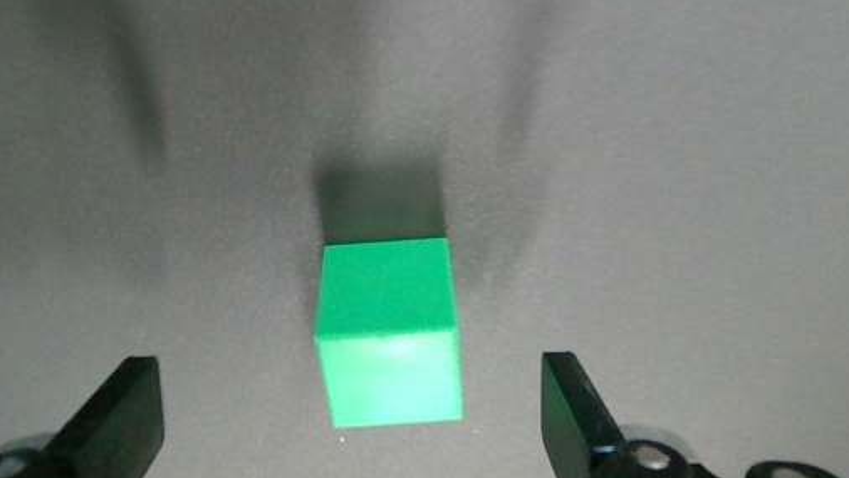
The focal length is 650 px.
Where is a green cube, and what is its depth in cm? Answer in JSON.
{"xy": [386, 336], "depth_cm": 15.6}
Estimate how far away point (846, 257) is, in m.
0.189
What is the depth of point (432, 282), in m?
0.169
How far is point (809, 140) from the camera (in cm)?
16.8
